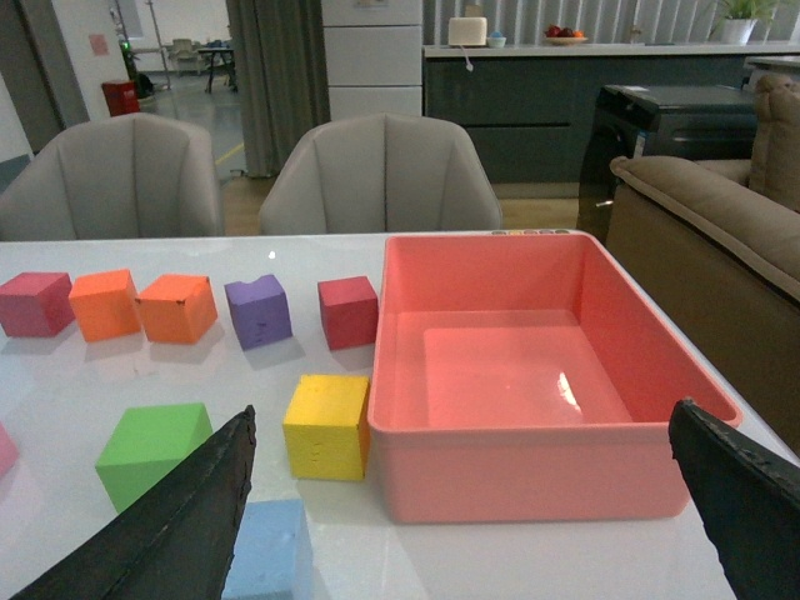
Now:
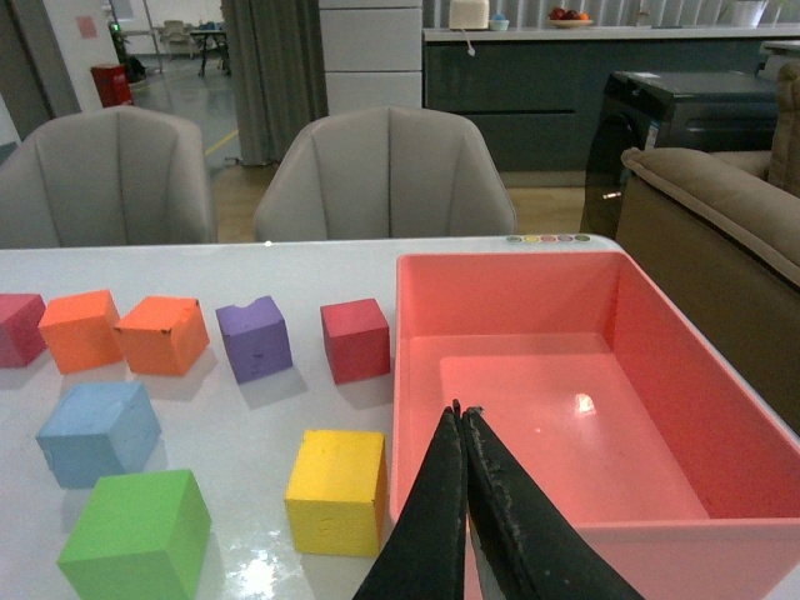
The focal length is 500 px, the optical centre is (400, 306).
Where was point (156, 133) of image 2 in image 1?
[169, 137]
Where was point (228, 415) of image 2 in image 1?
[234, 375]
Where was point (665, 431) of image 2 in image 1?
[619, 386]
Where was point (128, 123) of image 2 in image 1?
[143, 128]
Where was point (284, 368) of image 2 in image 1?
[284, 337]
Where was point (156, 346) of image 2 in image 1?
[171, 316]
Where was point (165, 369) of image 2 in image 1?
[178, 337]
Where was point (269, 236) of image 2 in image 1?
[273, 231]
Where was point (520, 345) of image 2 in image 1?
[497, 320]
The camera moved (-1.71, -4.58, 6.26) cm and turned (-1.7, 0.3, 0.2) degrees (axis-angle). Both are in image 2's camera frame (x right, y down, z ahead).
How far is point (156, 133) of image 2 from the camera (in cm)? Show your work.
Match in image 1: (169, 137)
Lens distortion: small
Corrected for the turn = (169, 137) rotated by (1.7, -0.3, -0.2) degrees = (163, 121)
Shift in y = 121 − 133 = -12 px
Pixels from centre = 121 − 306 = -185 px
Depth = (focal length × move down − pixels from centre × move ahead) / shift = (500 × (-4.58) − (-185) × 6.26) / (-12) = (-2290 − (-1158.1)) / (-12) = -1131.9 / (-12) = 94.3 cm
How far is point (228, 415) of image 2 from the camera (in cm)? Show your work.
Match in image 1: (234, 375)
Lens distortion: small
Corrected for the turn = (234, 375) rotated by (1.7, -0.3, -0.2) degrees = (232, 361)
Shift in y = 361 − 415 = -54 px
Pixels from centre = 361 − 306 = 55 px
Depth = (focal length × move down − pixels from centre × move ahead) / shift = (500 × (-4.58) − 55 × 6.26) / (-54) = (-2290 − 344.3) / (-54) = -2634.3 / (-54) = 48.8 cm
